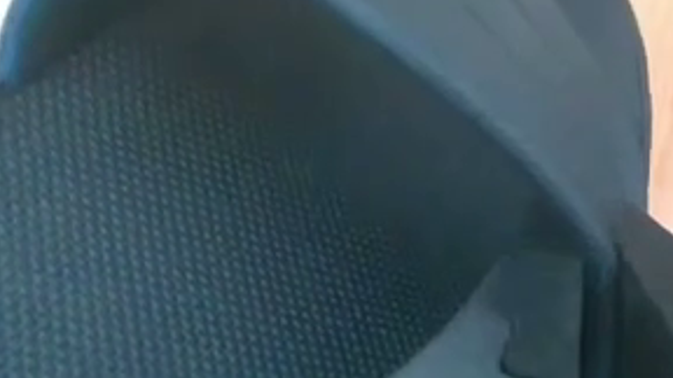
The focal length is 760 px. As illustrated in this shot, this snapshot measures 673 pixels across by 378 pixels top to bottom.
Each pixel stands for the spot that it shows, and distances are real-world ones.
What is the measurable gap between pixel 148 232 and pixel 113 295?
0.010m

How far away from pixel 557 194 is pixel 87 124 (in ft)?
0.246

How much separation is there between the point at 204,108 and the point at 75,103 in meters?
0.019

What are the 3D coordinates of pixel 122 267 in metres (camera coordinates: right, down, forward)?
(-0.030, 0.011, 0.122)

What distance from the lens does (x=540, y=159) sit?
0.093m

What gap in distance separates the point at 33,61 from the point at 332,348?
0.209 feet

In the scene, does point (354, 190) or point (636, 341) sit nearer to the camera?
point (636, 341)

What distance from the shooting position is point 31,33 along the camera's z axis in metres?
0.124

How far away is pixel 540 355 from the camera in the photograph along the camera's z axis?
2.48 inches

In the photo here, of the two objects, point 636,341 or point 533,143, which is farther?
point 533,143

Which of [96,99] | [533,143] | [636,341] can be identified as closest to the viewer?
[636,341]

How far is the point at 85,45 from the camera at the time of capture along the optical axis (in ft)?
0.427

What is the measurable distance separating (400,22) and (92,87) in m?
0.057

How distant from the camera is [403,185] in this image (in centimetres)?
12.7

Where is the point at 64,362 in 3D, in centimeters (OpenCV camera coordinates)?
(-3.7, 2.4, 11.8)

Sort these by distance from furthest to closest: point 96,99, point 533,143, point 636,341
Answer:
point 96,99
point 533,143
point 636,341

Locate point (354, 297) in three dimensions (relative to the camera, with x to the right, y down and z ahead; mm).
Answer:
(3, 17, 125)

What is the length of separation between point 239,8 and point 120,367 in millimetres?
59

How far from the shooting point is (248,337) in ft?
0.399

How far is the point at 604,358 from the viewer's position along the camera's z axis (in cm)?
8.5

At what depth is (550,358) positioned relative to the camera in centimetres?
6.3

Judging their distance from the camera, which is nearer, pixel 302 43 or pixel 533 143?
pixel 533 143

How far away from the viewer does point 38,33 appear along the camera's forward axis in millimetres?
124
